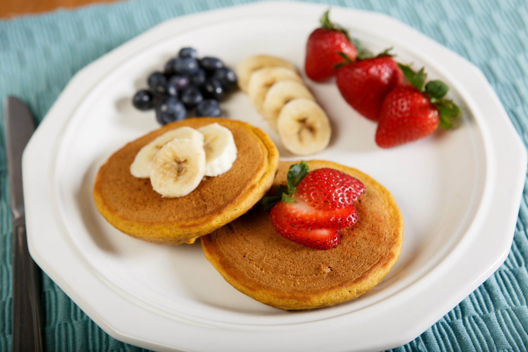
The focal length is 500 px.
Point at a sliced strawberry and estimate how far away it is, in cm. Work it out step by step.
Location: (318, 216)
Edges: (284, 213), (357, 219)
Span in the image = √((357 − 284)² + (219 − 213)²) = 73 px
Physical span ≈ 3.5 cm
Distance from the camera = focal length × physical span / span in the image = 500 × 3.5 / 73 = 24.0 cm
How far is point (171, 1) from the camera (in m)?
0.430
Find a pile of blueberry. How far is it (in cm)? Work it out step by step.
Location: (187, 87)
Edges: (134, 104), (233, 72)
Span in the image = √((233 − 134)² + (104 − 72)²) = 104 px
Physical span ≈ 7.3 cm
Distance from the camera = focal length × physical span / span in the image = 500 × 7.3 / 104 = 35.1 cm
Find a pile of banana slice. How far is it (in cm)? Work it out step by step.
Location: (185, 158)
Edges: (132, 175), (234, 141)
Span in the image = √((234 − 132)² + (175 − 141)²) = 108 px
Physical span ≈ 5.6 cm
Distance from the camera = focal length × physical span / span in the image = 500 × 5.6 / 108 = 25.9 cm
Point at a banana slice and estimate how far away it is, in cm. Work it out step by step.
Location: (157, 145)
Edges: (130, 169), (193, 128)
Span in the image = √((193 − 130)² + (169 − 128)²) = 75 px
Physical span ≈ 4.2 cm
Distance from the camera = focal length × physical span / span in the image = 500 × 4.2 / 75 = 28.0 cm
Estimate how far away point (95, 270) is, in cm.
24.9
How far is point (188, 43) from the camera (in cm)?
36.9
